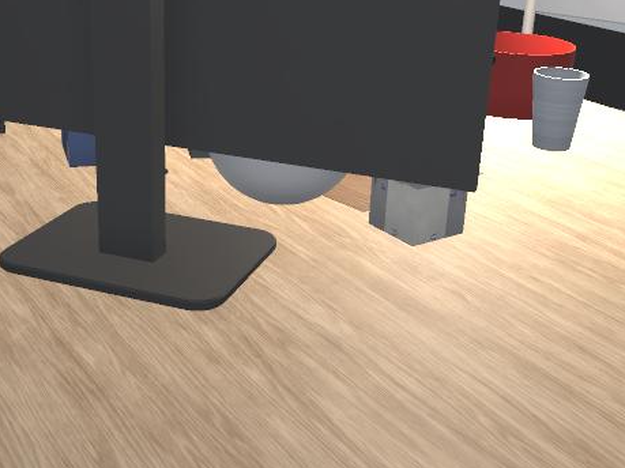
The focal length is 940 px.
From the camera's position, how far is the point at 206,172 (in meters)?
1.10

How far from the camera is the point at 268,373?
0.69m

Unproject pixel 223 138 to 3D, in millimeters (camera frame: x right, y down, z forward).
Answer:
(-75, -82, 800)

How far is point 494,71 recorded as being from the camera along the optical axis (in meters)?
1.36

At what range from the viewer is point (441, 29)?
71.0 centimetres

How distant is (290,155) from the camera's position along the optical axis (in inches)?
30.95

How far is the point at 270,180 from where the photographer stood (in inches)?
37.67

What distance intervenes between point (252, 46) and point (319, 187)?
24.6 centimetres

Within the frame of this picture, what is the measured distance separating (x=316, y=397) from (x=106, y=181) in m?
0.29

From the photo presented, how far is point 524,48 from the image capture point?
149.3cm

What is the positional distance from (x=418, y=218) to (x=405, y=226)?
1.8 centimetres

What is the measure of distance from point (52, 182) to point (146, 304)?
0.32 m

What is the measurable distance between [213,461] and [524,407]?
22.6 cm

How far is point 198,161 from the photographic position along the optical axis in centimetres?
113.4

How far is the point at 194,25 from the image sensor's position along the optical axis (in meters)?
0.77

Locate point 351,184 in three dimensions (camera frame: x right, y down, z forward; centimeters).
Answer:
(4.5, -5.7, 108.2)

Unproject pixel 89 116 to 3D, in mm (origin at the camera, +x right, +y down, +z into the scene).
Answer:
(-200, -105, 835)
